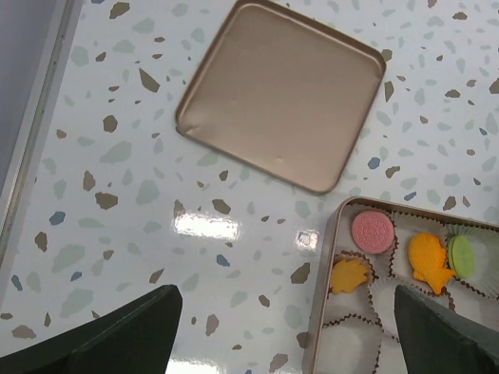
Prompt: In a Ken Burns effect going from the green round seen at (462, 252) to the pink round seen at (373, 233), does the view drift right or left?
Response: left

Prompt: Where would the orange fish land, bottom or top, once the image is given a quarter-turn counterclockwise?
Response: top

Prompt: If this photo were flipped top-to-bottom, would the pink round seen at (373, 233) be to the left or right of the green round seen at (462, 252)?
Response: left

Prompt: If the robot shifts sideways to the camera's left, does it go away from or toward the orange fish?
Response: away from

